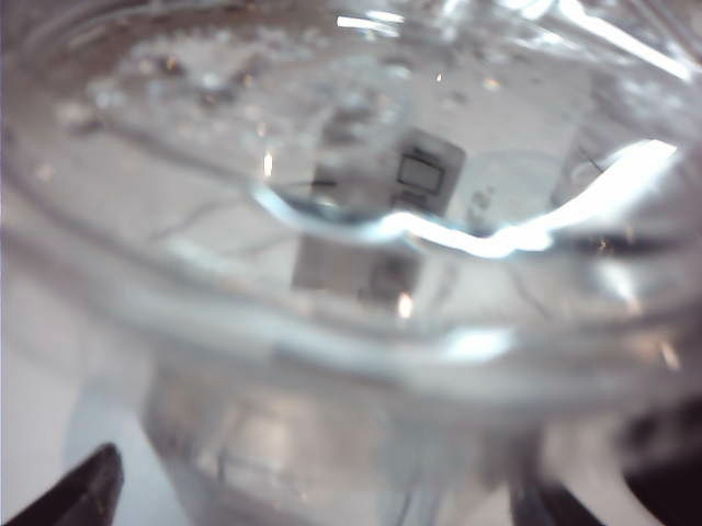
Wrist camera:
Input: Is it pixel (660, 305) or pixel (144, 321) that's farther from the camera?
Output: Pixel (660, 305).
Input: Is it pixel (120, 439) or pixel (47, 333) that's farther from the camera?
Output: Pixel (47, 333).
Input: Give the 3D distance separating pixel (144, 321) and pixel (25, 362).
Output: 36 millimetres.
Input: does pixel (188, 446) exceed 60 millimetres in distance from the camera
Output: Yes.
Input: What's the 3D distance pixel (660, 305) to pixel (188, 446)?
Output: 202 millimetres.
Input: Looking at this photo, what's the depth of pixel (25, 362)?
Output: 157 millimetres.
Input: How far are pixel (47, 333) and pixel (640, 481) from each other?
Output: 197 millimetres.
